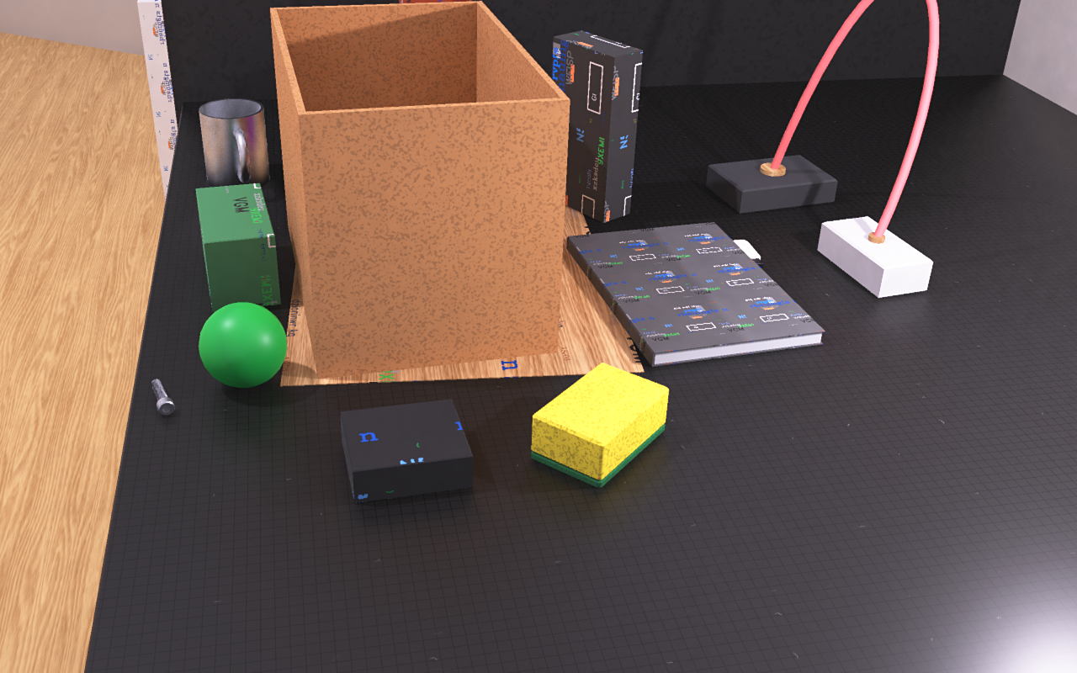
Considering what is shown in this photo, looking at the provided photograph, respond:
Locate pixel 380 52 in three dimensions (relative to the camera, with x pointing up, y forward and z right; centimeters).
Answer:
(27.2, 109.9, -15.1)

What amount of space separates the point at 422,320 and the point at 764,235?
433 millimetres

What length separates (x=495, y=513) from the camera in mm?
779

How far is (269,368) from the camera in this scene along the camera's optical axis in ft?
2.888

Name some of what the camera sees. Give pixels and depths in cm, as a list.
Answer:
- ball (242,345): 86.2 cm
- box (599,120): 115.3 cm

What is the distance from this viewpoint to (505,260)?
90.9 cm

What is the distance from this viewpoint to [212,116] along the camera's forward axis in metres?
1.249

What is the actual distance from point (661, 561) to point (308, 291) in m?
0.368

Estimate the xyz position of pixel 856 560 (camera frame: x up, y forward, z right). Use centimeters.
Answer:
(-14.7, 75.0, 20.8)

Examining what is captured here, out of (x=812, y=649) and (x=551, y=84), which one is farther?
(x=551, y=84)

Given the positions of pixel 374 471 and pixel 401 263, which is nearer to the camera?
pixel 374 471

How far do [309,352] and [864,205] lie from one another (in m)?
0.652

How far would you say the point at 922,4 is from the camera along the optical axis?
1634 mm

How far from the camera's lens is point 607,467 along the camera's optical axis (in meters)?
0.805

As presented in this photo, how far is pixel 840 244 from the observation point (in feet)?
3.663

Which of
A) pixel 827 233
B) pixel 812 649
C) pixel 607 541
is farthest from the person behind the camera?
pixel 827 233

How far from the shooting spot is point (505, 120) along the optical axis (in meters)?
0.851

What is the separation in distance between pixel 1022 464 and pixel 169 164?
276.4 cm
